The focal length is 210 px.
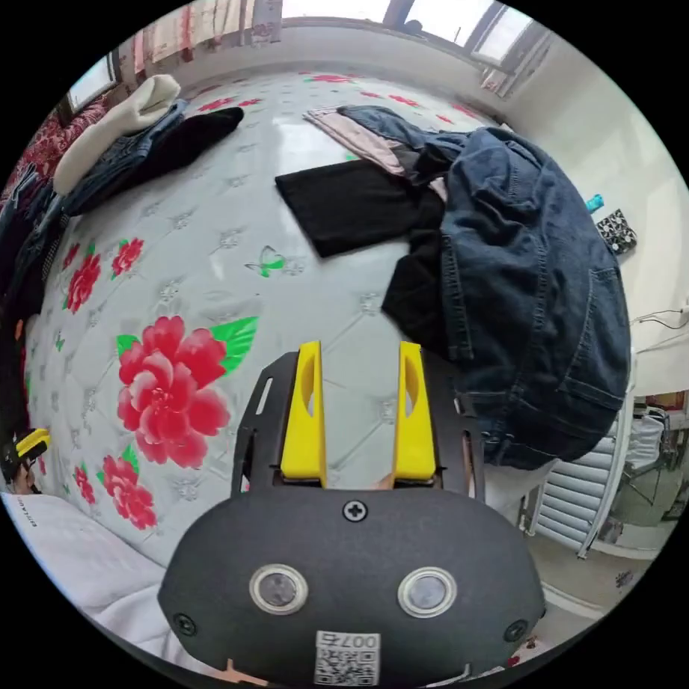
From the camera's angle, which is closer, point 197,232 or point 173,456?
point 173,456

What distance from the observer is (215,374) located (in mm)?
209

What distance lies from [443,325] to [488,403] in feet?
0.348

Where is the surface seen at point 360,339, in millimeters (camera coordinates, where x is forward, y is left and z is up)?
(239, -18, 6)

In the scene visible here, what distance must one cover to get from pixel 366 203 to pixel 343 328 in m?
0.201

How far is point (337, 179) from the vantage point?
0.280 m

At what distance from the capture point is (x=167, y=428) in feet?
0.611

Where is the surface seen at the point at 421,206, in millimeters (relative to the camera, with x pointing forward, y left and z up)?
(255, -111, 201)

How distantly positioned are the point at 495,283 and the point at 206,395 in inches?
13.08

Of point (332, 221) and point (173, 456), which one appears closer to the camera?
point (173, 456)

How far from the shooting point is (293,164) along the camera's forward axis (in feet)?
0.933

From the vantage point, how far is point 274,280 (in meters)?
0.239

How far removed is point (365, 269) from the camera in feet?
0.845

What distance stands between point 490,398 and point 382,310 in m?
0.164

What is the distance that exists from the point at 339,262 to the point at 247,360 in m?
0.161

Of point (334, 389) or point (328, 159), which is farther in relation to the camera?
point (328, 159)

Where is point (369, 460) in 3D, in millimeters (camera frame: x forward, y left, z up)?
(213, -27, -130)

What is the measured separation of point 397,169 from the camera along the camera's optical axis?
0.963ft

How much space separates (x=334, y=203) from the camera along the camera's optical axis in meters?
0.267

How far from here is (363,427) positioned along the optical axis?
0.220 meters

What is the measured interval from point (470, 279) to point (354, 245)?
15.1 centimetres
